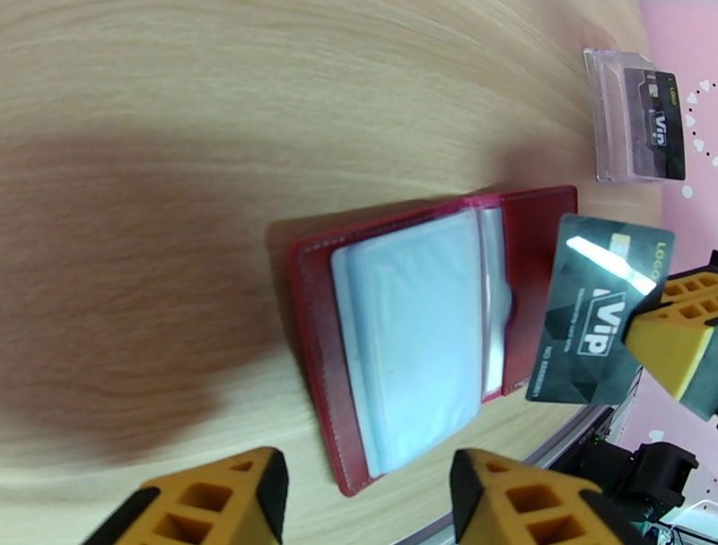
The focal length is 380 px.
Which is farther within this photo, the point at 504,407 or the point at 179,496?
the point at 504,407

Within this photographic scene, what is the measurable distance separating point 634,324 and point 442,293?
0.084 m

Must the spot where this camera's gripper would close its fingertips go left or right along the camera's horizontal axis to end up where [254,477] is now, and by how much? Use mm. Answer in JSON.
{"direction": "left", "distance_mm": 26}

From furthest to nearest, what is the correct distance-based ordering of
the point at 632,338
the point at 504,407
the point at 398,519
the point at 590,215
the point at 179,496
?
the point at 590,215
the point at 504,407
the point at 398,519
the point at 632,338
the point at 179,496

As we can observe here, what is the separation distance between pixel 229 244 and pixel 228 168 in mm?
21

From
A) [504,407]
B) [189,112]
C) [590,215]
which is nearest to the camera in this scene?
[189,112]

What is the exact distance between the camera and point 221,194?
0.311 feet

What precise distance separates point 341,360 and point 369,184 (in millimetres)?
58

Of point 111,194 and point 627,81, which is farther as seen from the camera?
point 627,81

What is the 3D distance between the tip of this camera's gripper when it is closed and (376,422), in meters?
0.040

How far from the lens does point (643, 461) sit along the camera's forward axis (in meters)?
0.274

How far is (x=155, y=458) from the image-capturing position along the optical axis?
0.094 m

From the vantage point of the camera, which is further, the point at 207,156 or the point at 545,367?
the point at 545,367

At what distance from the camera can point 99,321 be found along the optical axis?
80 millimetres

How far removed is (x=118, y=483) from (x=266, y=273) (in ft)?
0.284

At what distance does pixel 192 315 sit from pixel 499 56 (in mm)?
171

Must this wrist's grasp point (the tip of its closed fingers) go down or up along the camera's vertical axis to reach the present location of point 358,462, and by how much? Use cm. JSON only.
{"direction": "down", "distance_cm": 2.1}

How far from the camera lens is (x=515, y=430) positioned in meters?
0.222

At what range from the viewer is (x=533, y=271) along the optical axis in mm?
169

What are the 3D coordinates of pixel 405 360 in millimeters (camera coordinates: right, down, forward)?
(15, 28, 131)

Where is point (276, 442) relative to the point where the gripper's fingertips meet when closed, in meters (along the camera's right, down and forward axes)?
(-0.032, 0.007, 0.029)

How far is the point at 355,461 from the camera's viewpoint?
0.131 metres

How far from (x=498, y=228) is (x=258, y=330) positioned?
0.107 m

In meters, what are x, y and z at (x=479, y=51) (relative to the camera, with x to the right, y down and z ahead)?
(0.053, -0.103, 0.140)

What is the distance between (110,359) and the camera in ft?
0.274

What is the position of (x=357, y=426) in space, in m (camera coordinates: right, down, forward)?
(-0.002, 0.052, 0.127)

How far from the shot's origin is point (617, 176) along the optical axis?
0.787ft
